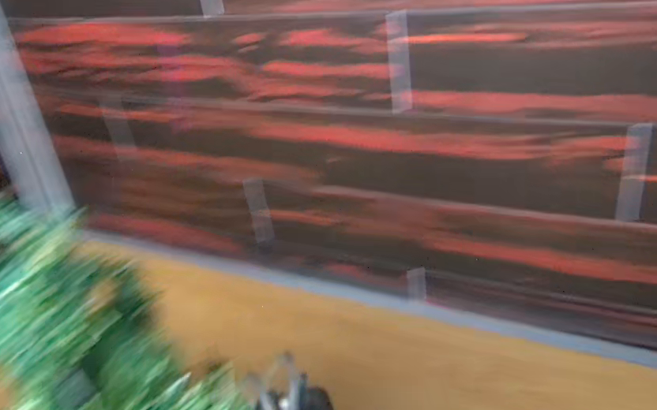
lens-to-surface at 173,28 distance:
65 centimeters.
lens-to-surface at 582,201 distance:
59 centimeters.
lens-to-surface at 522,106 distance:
55 centimeters.
